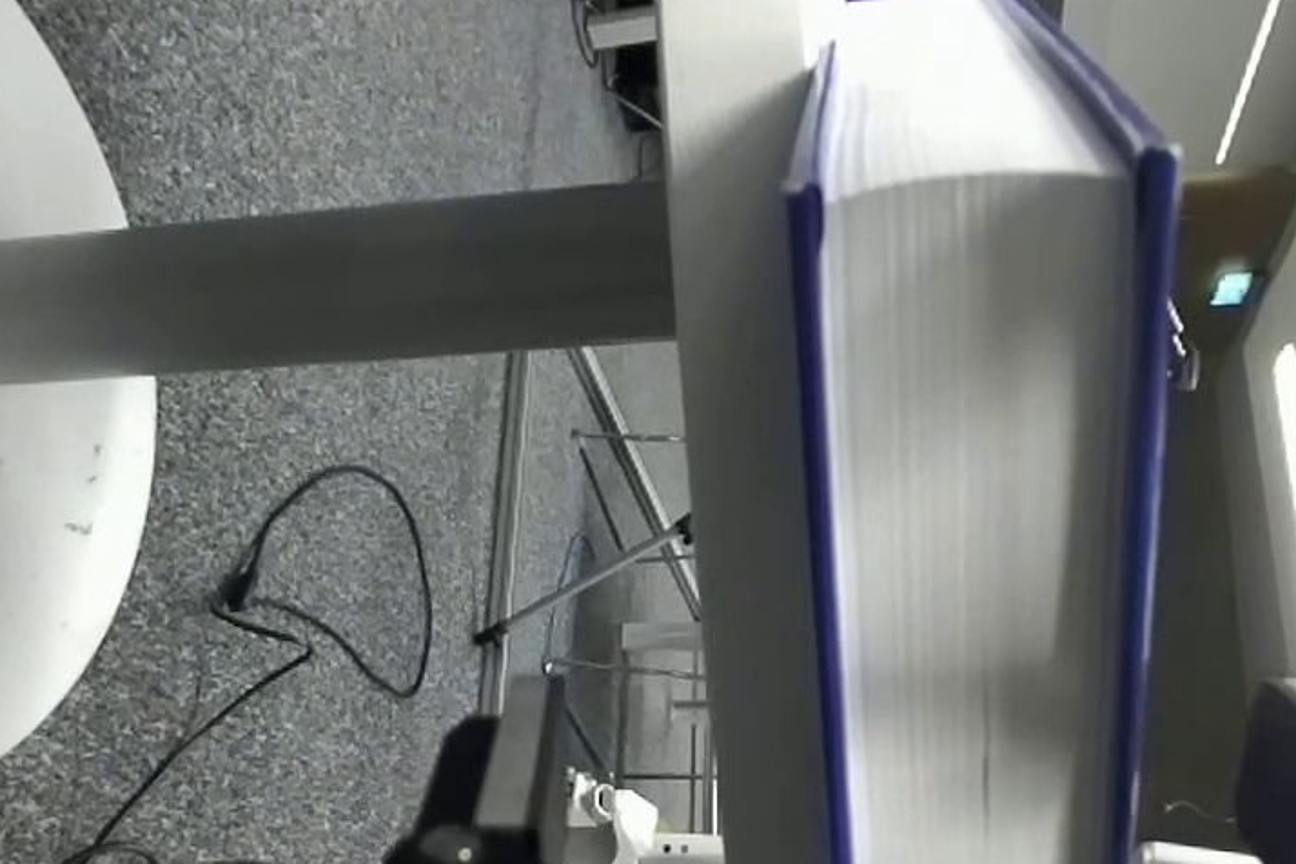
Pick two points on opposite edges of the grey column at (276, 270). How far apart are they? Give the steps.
Real size ~ 8.2 cm
Opposite edges: (273, 219), (284, 364)
Apparent size = sqrt((284 - 273)**2 + (364 - 219)**2) = 145 px
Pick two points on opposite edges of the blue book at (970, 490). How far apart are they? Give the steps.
Real size ~ 3.5 cm
Opposite edges: (812, 497), (1159, 482)
Apparent size = sqrt((1159 - 812)**2 + (497 - 482)**2) = 347 px
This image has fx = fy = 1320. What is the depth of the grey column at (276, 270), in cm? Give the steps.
Depth = focal length * real size / apparent size = 1320 * 8.2 / 145 = 74.6 cm
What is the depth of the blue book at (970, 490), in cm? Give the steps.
Depth = focal length * real size / apparent size = 1320 * 3.5 / 347 = 13.3 cm
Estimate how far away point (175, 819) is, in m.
1.159
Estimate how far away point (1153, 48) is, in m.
4.712
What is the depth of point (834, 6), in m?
0.222
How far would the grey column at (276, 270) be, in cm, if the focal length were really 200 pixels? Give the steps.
Depth = focal length * real size / apparent size = 200 * 8.2 / 145 = 11.3 cm
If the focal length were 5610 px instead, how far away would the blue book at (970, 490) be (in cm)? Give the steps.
Depth = focal length * real size / apparent size = 5610 * 3.5 / 347 = 56.6 cm
